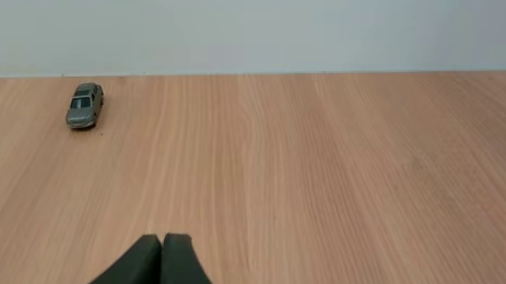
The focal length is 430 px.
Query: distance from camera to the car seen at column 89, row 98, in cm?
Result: 40.8
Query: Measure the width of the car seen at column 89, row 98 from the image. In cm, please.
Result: 2.8
